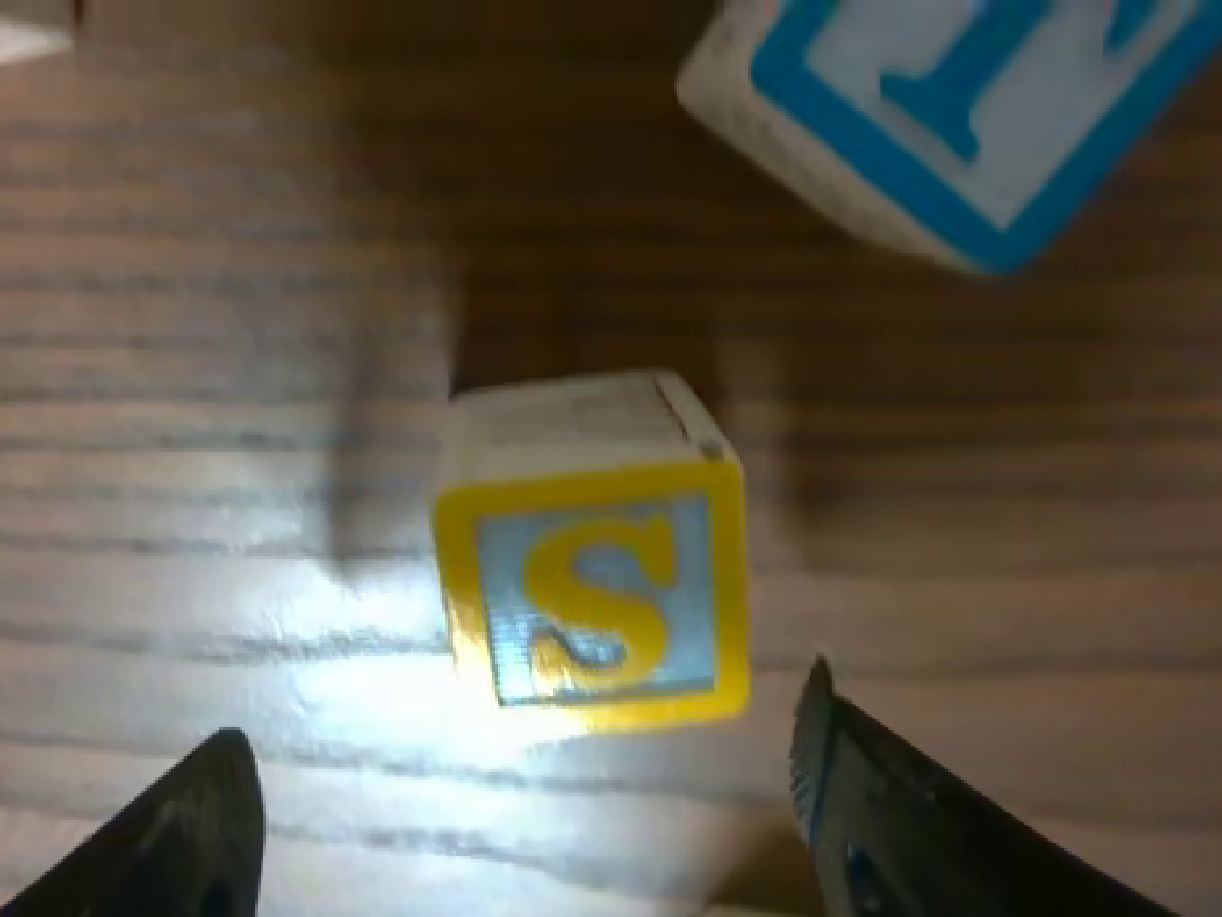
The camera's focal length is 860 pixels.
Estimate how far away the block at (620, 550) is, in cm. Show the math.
True size: about 2.9 cm
Edges: (441, 563), (743, 542)
Apparent size = sqrt((743 - 441)^2 + (563 - 542)^2) = 303 px
Distance from the camera = focal length * true size / apparent size = 860 * 2.9 / 303 = 8.2 cm
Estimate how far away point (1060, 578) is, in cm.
11.8
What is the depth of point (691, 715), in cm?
9.0
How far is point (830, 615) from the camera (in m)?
0.120
